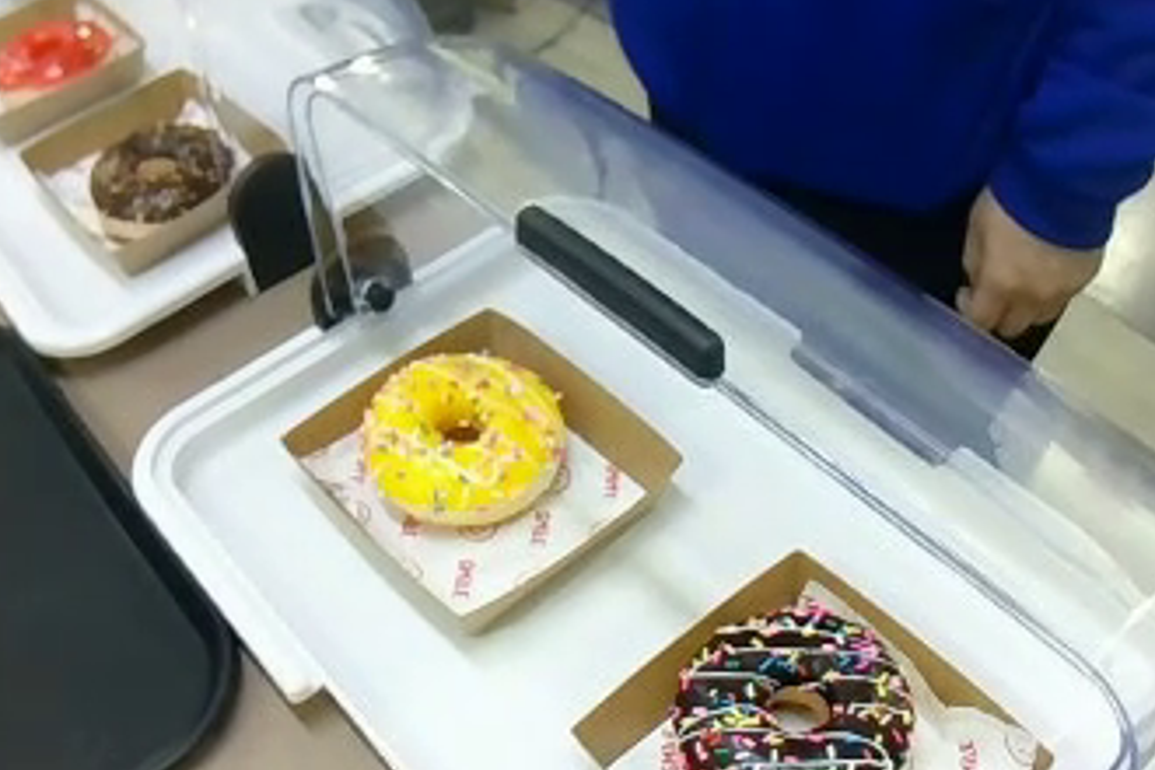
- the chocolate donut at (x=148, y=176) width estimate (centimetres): 9.2
